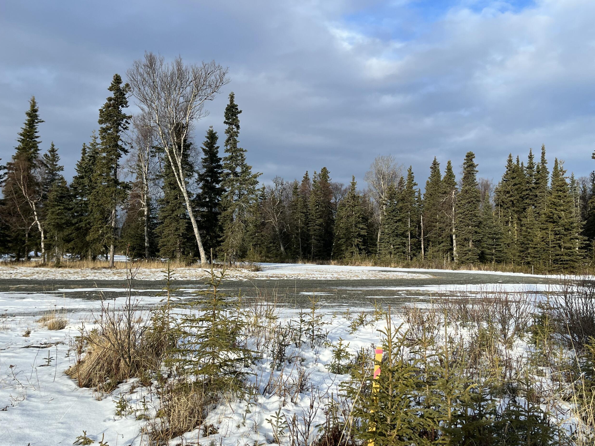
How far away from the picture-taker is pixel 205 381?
4451 mm

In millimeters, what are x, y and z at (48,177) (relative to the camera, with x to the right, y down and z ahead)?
(-25281, -4615, 40546)

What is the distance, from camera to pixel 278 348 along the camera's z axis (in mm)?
5906

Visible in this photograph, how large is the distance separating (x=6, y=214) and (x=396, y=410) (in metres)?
41.1

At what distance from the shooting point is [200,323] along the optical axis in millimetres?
6915

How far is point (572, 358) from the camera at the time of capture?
5.47m

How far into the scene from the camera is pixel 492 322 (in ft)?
22.9

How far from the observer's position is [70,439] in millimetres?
3583

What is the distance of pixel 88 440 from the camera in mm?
3527

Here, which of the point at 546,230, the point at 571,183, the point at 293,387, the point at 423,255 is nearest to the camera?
the point at 293,387

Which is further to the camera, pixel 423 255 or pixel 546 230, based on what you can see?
pixel 423 255

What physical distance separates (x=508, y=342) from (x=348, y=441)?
426 cm

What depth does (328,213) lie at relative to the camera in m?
60.8

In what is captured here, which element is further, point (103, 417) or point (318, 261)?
point (318, 261)

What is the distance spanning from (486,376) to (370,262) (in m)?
39.6

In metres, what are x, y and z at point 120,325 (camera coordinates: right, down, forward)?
(-2.57, 1.49, 5.66)

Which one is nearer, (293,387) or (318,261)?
(293,387)

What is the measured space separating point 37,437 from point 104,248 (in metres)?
30.2

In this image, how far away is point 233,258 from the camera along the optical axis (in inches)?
1158

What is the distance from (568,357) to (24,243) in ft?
139

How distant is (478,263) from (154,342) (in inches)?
1683

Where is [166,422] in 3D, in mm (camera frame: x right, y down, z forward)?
(-1325, 2032, 3911)

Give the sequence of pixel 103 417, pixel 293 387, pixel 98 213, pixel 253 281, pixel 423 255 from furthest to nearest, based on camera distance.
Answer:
pixel 423 255
pixel 98 213
pixel 253 281
pixel 293 387
pixel 103 417
